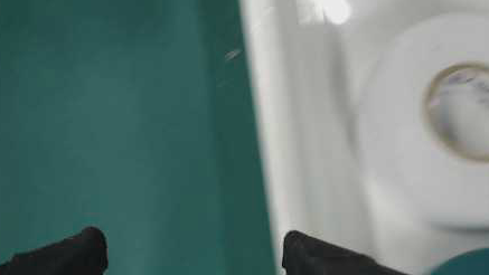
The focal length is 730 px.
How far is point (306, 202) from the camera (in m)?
0.210
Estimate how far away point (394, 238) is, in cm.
25.4
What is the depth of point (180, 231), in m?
0.253
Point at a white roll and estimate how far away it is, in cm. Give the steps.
Pixel: (468, 116)
Edge pixels: (465, 13), (465, 227)
Size in pixels = 227 - 13 = 214 px
True size ≈ 7.7 cm
Depth = focal length * true size / size in pixels = 730 * 7.7 / 214 = 26.3 cm
